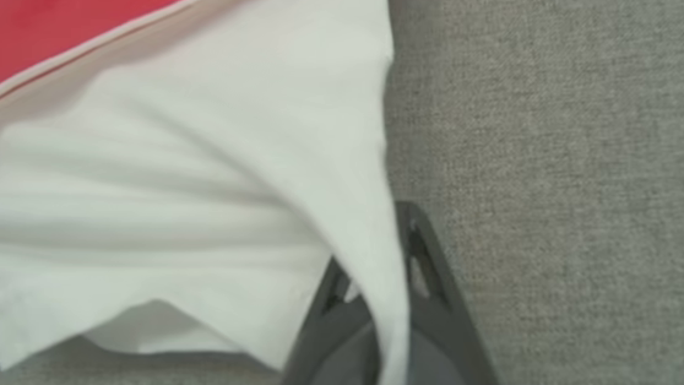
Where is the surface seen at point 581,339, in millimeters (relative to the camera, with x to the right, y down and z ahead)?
(46, 28, 116)

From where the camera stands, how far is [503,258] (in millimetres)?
127

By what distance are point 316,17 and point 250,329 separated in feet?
0.258

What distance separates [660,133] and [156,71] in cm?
12.5

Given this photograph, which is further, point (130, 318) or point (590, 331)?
point (130, 318)

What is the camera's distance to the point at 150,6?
18.1 centimetres

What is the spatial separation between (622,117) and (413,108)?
48mm

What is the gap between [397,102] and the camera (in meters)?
0.152

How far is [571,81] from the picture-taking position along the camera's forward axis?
14.0cm

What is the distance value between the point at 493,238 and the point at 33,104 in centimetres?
12.9

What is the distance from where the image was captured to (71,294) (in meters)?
0.146

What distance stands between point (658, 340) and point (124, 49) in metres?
0.150

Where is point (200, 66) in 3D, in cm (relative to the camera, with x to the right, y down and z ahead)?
(-3.7, -3.3, 15.9)

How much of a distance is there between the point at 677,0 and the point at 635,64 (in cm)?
2.2

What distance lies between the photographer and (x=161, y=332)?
0.141 metres

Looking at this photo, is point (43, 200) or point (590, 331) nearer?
point (590, 331)

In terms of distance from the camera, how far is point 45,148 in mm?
159

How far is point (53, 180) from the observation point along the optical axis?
159 mm

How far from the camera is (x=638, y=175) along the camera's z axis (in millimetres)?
126

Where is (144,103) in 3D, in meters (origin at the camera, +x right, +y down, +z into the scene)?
(-0.050, -0.022, 0.154)

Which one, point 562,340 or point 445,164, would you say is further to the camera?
point 445,164
